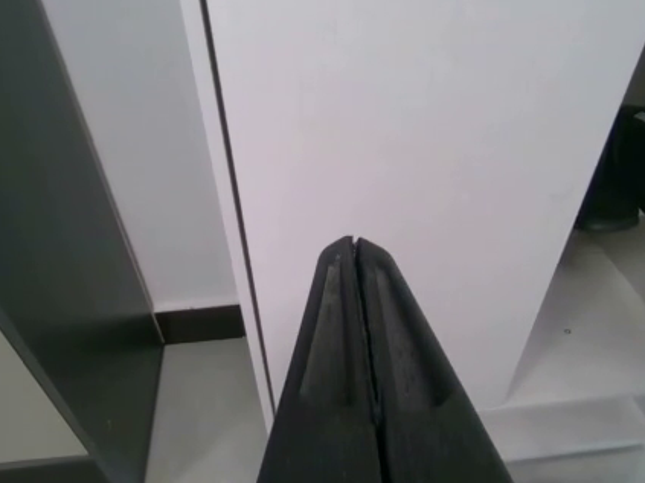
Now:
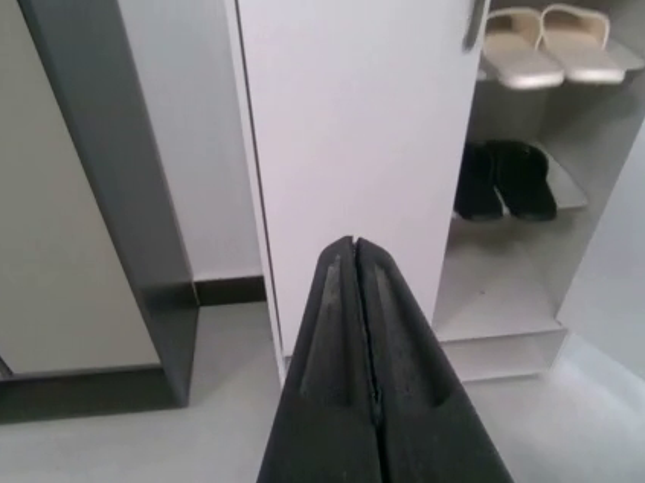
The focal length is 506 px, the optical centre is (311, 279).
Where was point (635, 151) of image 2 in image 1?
out of view
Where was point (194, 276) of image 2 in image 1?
[154, 306]
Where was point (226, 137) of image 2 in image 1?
[189, 106]
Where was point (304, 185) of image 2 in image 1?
[313, 172]
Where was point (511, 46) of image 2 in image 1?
out of view
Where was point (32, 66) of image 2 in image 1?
out of view
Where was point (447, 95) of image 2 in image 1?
out of view
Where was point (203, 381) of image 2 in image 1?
[166, 458]
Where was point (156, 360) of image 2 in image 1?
[82, 449]
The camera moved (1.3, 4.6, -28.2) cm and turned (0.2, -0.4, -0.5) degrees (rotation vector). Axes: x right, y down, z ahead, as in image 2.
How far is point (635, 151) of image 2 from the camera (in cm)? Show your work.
Same point in image 1: out of view, so can't triangulate
Depth by eye ~ 60.7 cm
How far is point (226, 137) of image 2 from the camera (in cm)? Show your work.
Same point in image 1: (189, 106)
Lens distortion: small
Corrected for the turn = (189, 106) rotated by (-0.2, 0.4, 0.5) degrees = (194, 107)
Parallax in x = 194 - 226 = -32 px
Pixels from centre = 194 - 311 = -117 px
Depth = (focal length * move right - pixels from centre * move ahead) / parallax = (506 * 1.3 - (-117) * (-28.2)) / (-32) = (657.8 - 3299.4) / (-32) = -2641.6 / (-32) = 82.5 cm
